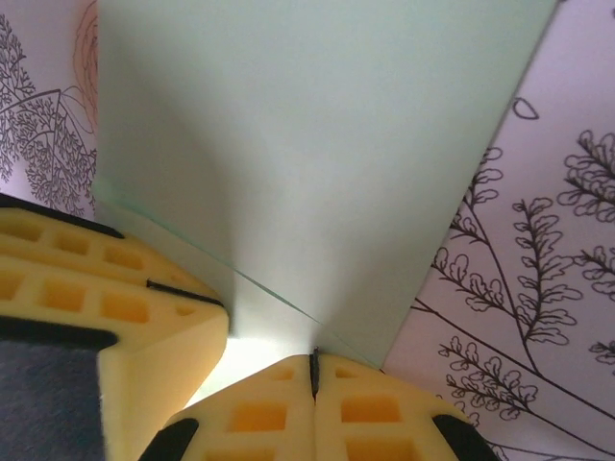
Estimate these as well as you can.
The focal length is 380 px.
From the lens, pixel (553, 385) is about 6.8cm away.
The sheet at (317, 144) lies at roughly 7.6cm from the camera.
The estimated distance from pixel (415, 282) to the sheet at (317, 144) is 3.4cm.
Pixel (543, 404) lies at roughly 7.0cm from the camera.
